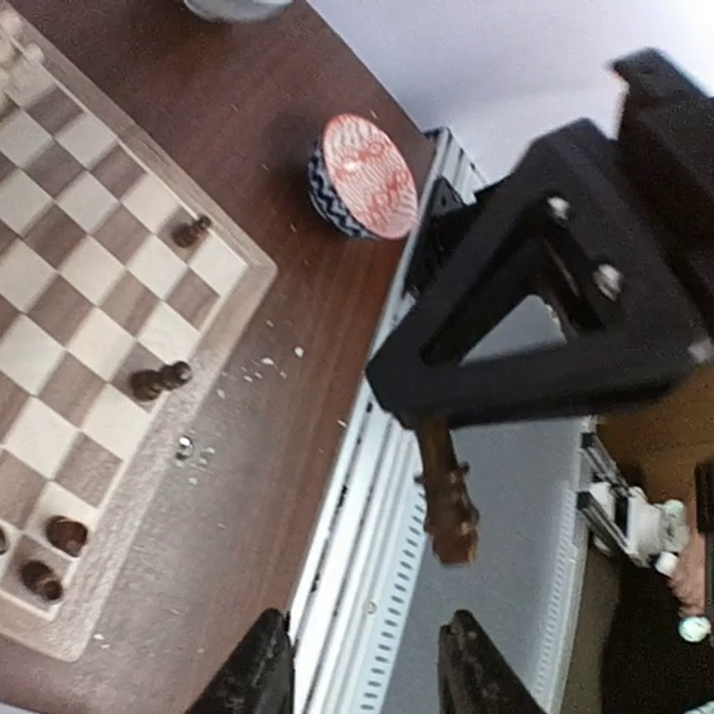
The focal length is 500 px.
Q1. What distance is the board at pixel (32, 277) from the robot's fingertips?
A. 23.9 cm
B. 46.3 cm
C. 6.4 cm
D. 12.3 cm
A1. A

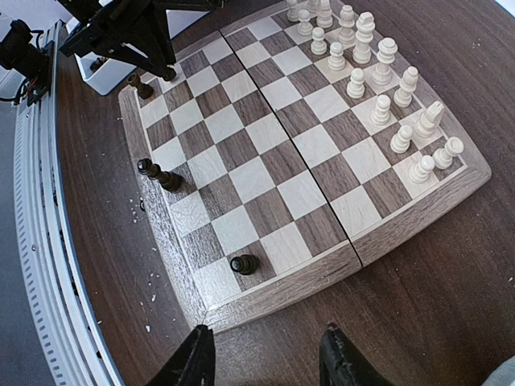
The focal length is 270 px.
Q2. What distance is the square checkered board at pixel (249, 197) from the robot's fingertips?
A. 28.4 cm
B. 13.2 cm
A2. B

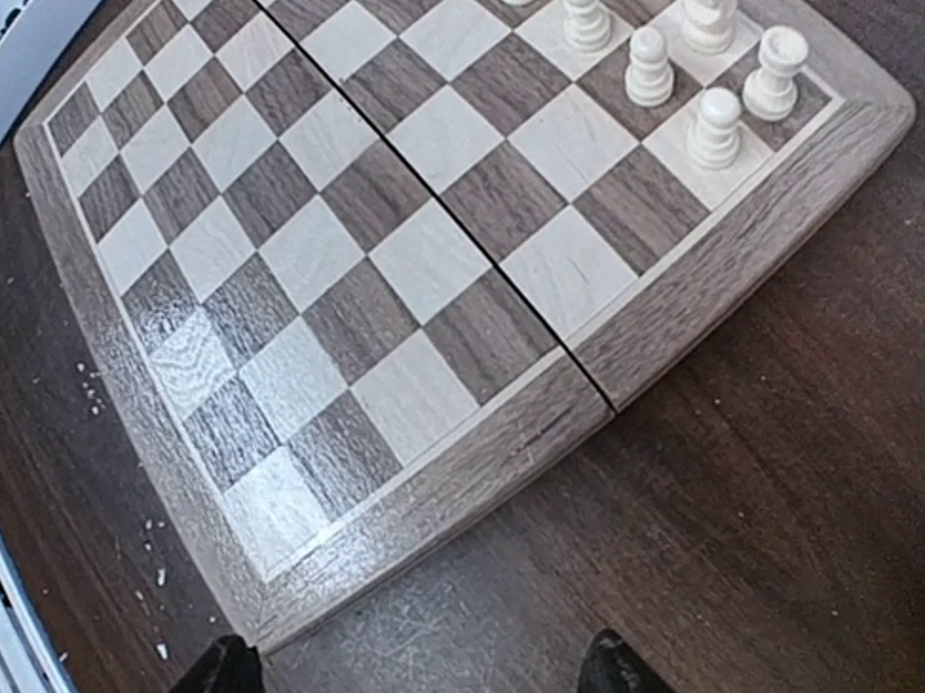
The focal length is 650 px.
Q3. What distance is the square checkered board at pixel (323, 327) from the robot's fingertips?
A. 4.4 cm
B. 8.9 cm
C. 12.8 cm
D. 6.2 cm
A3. C

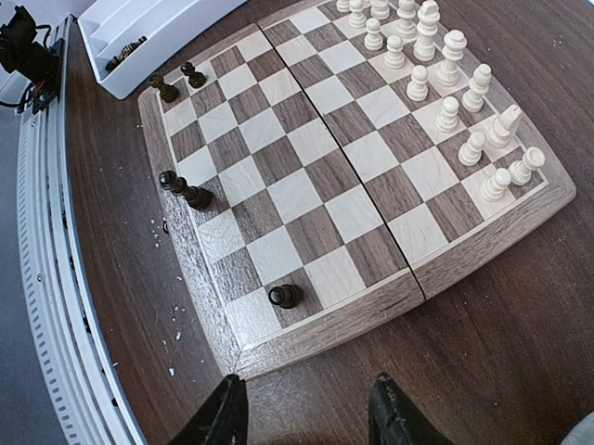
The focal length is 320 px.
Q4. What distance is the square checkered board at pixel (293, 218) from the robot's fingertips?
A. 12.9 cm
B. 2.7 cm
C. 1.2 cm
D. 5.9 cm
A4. A

